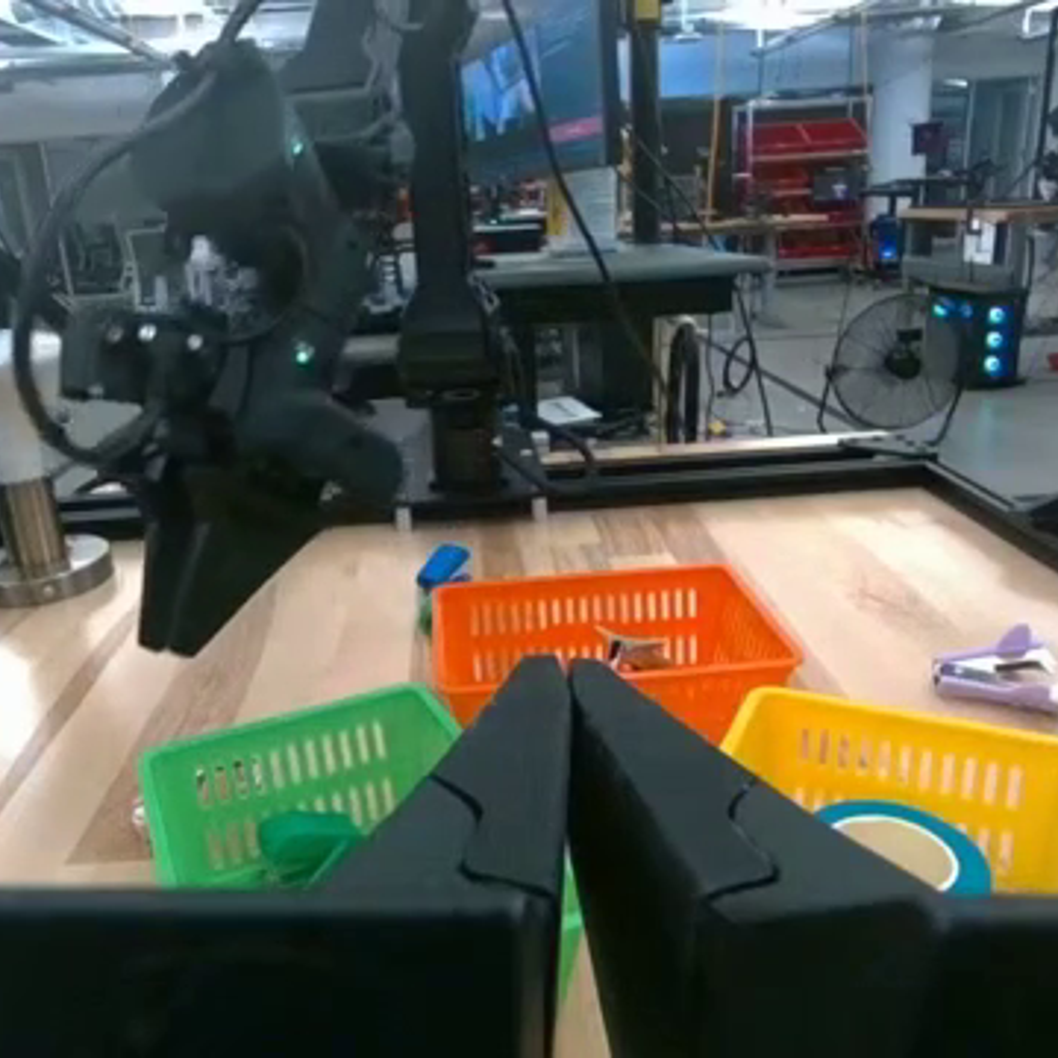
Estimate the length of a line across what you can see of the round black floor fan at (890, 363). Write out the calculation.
Physical size ≈ 49.1 cm
Edges: (832, 356), (961, 373)
Apparent size = √((961 - 832)² + (373 - 356)²) = 130 px
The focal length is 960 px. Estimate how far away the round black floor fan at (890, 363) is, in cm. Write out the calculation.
Distance from the camera = focal length × physical size / apparent size = 960 × 49.1 / 130 = 362.6 cm
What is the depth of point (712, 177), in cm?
393.9
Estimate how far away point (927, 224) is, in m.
3.962
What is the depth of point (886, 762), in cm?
34.7
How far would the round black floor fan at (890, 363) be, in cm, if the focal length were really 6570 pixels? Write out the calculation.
Distance from the camera = focal length × physical size / apparent size = 6570 × 49.1 / 130 = 2481.4 cm
